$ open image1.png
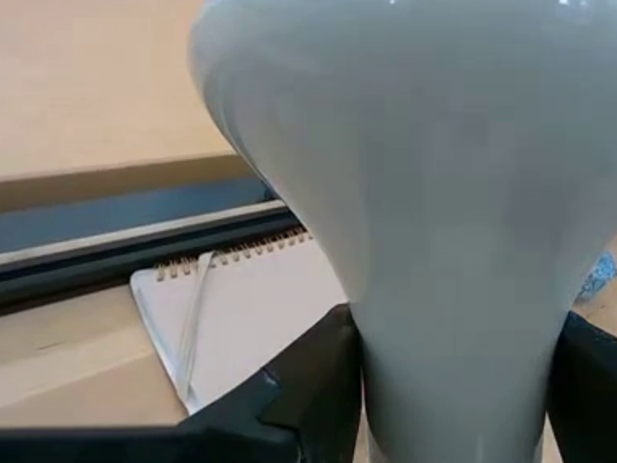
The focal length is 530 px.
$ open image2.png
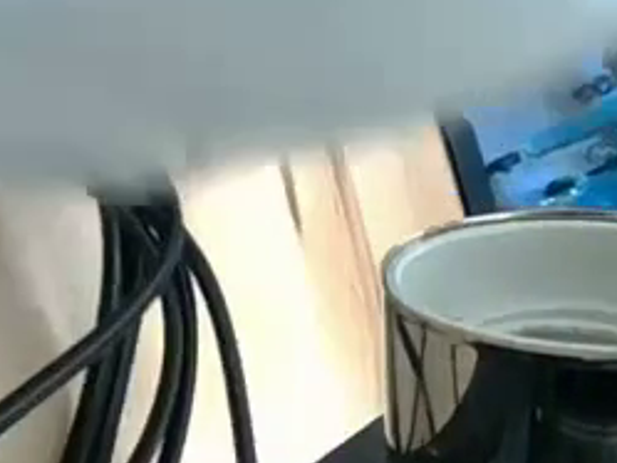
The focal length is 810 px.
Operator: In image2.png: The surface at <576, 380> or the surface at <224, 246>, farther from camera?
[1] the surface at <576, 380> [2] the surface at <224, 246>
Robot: 2
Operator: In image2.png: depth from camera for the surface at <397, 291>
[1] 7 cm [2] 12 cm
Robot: 1
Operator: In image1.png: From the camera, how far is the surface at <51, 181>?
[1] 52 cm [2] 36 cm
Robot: 2
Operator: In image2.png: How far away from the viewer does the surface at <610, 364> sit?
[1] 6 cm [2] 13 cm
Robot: 1
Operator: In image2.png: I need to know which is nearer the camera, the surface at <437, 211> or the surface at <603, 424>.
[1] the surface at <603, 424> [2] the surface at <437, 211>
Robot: 1
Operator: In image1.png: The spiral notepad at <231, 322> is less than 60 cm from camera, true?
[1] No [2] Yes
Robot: 2
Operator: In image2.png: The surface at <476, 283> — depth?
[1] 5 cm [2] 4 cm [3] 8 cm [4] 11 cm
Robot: 3
